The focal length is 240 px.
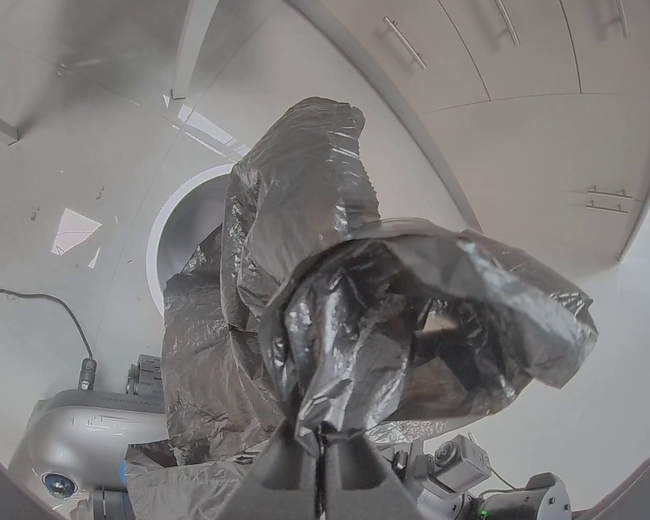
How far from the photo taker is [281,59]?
481mm

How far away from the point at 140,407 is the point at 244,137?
528mm

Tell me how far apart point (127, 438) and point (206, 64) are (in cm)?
66.9

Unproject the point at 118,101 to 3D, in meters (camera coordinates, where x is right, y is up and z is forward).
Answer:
(-0.376, 0.298, 0.308)

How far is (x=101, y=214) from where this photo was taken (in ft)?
1.090

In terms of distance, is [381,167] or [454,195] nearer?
[381,167]

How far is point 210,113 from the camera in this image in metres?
0.421

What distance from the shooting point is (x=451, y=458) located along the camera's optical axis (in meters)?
0.127

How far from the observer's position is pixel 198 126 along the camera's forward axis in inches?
16.26

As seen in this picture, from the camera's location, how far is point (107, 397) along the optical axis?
0.761 feet

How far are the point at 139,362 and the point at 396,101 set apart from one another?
96.7 centimetres

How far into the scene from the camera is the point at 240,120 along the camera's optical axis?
1.514 feet

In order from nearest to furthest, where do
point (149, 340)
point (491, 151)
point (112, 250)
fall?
point (112, 250) → point (149, 340) → point (491, 151)

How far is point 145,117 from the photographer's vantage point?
348mm

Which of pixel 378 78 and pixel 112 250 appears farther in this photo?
pixel 378 78

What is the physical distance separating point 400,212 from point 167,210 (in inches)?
29.93

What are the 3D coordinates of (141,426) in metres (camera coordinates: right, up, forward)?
(-0.245, -0.222, 0.230)

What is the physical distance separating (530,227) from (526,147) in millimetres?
464

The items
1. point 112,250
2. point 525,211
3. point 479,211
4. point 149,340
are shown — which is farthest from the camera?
point 479,211

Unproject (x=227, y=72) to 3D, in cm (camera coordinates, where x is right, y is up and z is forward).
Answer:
(-20.4, 40.5, 41.9)

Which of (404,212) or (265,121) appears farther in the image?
(404,212)

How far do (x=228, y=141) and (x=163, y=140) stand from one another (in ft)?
0.436

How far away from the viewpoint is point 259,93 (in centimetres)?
47.2
